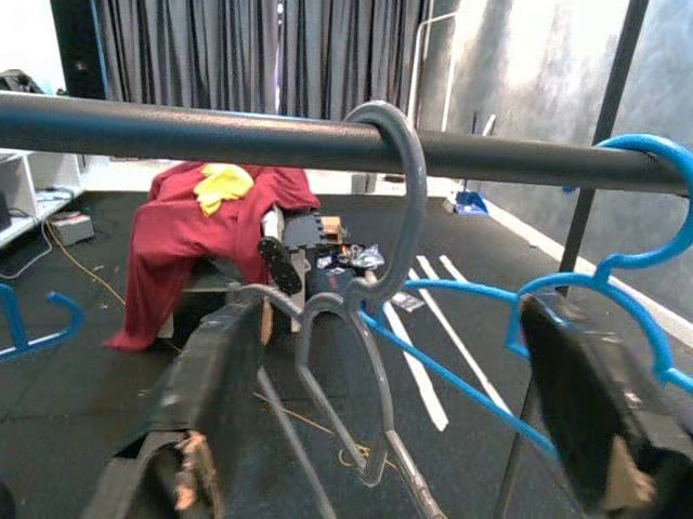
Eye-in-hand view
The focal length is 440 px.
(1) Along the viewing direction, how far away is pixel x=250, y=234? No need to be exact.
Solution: roughly 1.2 m
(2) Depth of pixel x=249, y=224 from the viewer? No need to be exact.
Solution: roughly 1.2 m
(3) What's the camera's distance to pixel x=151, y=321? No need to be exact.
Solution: roughly 1.3 m
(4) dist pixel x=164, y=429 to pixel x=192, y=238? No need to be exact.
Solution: roughly 1.2 m
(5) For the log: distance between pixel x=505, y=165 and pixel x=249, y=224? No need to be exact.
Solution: roughly 1.1 m
